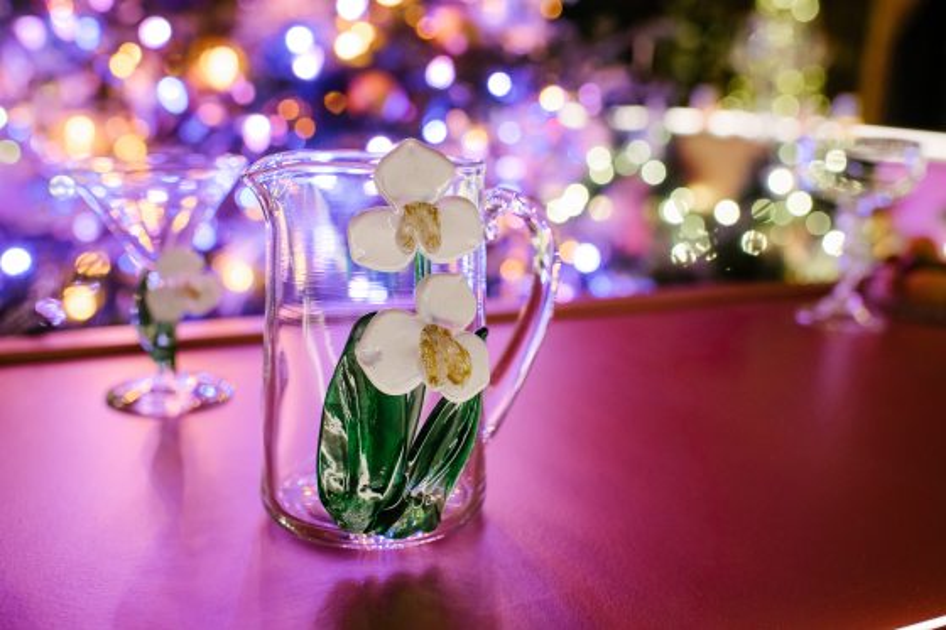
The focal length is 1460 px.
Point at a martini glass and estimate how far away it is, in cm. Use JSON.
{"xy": [144, 235], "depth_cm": 101.7}
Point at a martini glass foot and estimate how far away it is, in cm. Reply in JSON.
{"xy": [169, 394], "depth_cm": 103.5}
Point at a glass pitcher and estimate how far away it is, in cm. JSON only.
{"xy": [320, 374], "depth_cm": 78.4}
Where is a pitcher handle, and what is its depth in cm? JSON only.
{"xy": [529, 309], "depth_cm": 86.5}
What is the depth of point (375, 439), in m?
0.751
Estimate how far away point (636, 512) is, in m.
0.856
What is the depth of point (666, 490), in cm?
89.2
